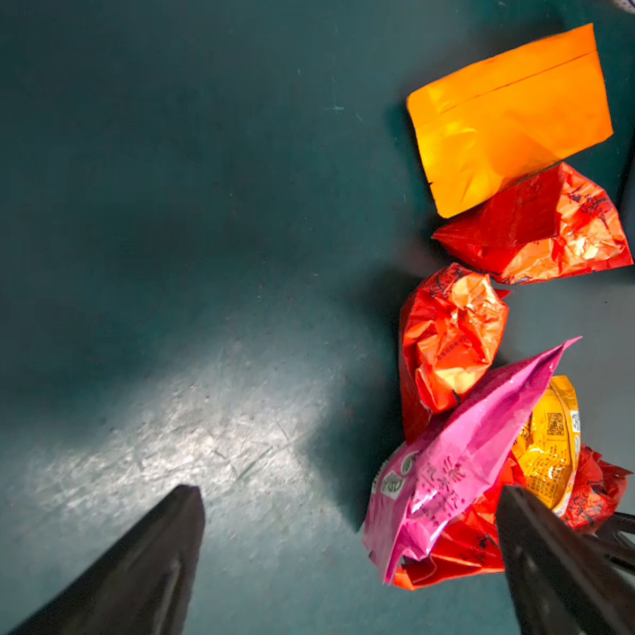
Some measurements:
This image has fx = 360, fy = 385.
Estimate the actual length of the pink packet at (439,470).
Around 4.8 inches
